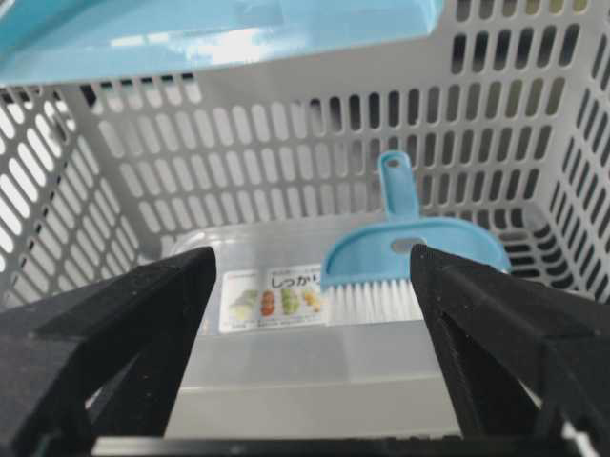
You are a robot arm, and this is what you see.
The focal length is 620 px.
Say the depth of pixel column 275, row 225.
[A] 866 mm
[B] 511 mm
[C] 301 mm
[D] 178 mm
B
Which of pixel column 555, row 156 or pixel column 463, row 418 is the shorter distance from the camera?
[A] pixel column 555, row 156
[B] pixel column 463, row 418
B
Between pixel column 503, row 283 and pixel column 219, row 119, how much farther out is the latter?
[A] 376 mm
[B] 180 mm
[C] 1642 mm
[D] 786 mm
A
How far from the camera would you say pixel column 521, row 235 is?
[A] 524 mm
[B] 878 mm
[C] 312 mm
A
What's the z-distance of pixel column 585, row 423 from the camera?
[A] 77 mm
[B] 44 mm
A
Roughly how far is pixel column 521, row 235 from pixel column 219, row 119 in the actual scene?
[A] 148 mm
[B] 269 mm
B
